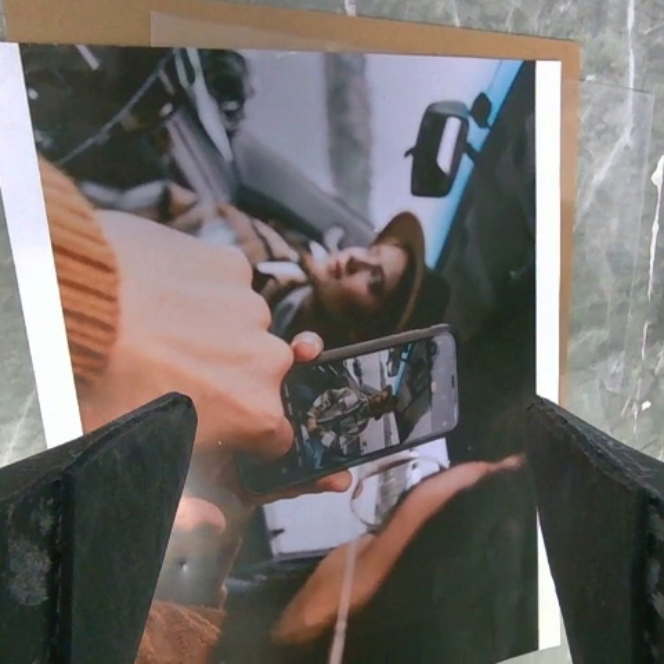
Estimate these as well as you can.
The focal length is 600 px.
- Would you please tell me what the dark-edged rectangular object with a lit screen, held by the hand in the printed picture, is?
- It is a smartphone.
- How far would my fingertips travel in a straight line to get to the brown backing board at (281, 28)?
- 0.233 m
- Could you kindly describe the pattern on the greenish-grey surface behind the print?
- It has a marble-like pattern with pale, whitish veins.
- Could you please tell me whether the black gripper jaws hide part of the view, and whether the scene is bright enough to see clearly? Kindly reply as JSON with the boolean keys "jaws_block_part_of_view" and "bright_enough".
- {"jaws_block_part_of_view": true, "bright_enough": true}
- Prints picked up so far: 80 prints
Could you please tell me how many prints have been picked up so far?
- 80 prints
